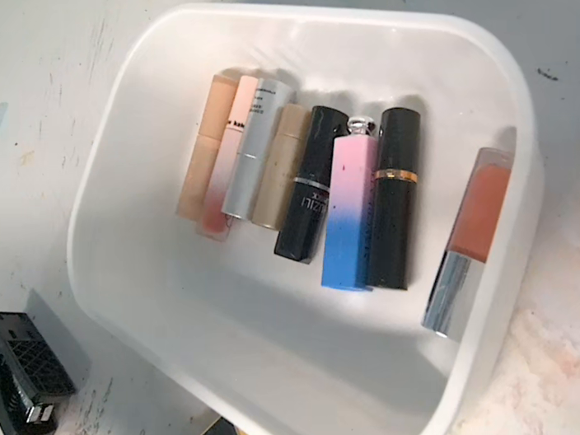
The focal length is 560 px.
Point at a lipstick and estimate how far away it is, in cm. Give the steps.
Pixel: (309, 192)
Edge pixels: (292, 259), (333, 108)
Span in pixels = sqrt((333 - 292)^2 + (259 - 108)^2) = 156 px
Physical span ≈ 7.7 cm
Distance = focal length * physical span / span in pixels = 560 * 7.7 / 156 = 27.6 cm
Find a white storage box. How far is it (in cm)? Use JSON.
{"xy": [320, 367], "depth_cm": 28.5}
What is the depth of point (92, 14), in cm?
49.4
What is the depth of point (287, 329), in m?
0.302
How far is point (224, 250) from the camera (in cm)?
34.0
